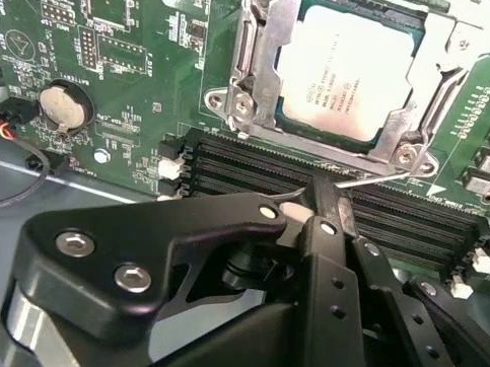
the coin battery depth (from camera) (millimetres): 177
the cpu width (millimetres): 49
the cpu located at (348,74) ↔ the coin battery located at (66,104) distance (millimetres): 125
